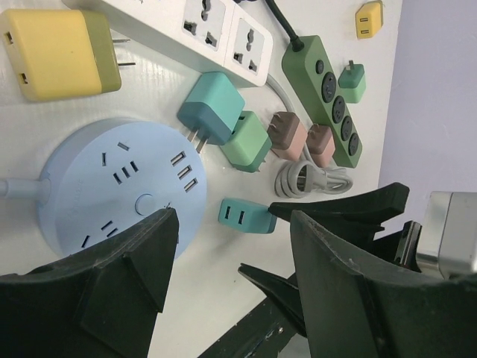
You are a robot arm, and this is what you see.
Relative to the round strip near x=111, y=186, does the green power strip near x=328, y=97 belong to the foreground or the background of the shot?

the background

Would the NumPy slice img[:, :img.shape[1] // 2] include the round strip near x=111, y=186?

yes

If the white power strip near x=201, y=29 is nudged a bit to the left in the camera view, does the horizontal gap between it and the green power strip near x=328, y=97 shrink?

no

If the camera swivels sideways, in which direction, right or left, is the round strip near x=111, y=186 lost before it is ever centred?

right

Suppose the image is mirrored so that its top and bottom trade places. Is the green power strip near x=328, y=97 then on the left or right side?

right

